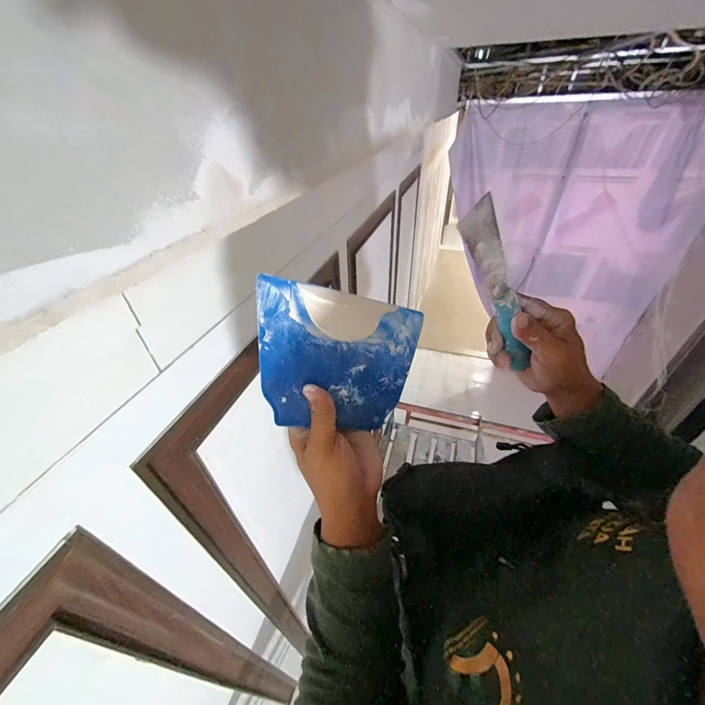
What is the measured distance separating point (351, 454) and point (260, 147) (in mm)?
274

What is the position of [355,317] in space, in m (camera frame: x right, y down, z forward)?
(0.003, -0.033, 0.296)

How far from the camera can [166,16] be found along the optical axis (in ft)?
0.55

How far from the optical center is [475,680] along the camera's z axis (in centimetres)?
18.8

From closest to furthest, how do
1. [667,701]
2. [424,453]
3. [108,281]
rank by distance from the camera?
[108,281]
[667,701]
[424,453]

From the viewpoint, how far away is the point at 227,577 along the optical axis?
2.831ft

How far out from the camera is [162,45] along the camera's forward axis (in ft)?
0.56

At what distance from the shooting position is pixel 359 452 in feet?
0.92

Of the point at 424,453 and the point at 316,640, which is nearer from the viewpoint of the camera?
the point at 316,640

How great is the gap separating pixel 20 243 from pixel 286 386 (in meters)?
0.18

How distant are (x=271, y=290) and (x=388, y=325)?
4.70 inches

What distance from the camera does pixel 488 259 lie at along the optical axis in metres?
0.27

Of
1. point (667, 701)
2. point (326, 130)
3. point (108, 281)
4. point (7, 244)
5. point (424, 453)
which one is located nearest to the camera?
point (7, 244)

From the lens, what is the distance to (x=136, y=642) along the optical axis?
1.939 ft

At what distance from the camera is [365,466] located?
0.27m

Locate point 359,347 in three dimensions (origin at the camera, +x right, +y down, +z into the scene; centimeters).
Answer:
(0.6, -0.5, 29.9)

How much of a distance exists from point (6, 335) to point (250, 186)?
0.19m

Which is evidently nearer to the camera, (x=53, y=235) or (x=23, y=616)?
(x=53, y=235)

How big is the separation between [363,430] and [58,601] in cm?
54.3

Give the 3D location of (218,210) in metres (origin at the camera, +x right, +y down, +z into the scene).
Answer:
(-0.098, -0.104, 0.225)

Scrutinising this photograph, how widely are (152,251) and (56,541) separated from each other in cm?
52.5

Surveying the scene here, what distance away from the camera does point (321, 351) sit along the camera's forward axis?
0.28 metres

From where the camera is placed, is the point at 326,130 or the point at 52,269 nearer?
the point at 52,269
